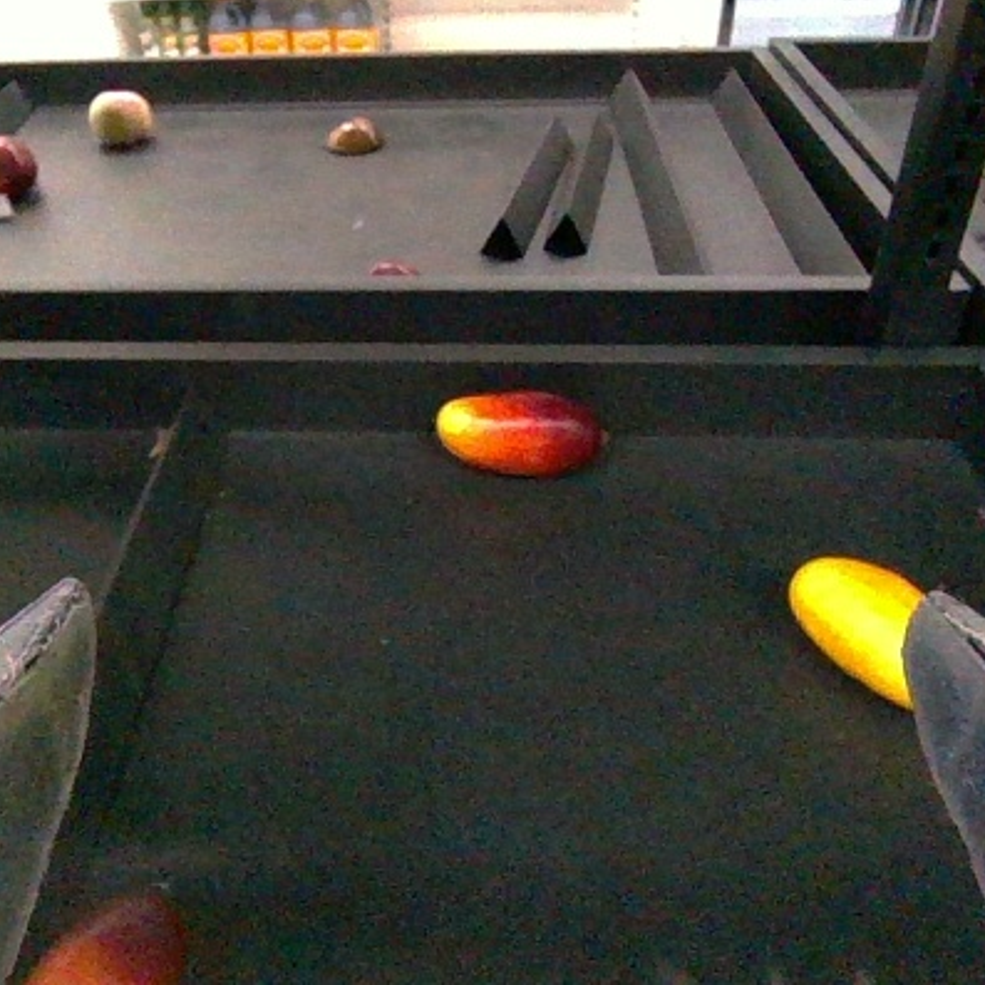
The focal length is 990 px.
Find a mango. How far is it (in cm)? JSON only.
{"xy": [519, 432], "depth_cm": 74.1}
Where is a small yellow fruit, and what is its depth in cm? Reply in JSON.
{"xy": [854, 606], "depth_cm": 58.2}
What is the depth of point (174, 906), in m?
0.486
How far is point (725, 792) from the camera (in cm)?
53.4
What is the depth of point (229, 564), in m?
0.689
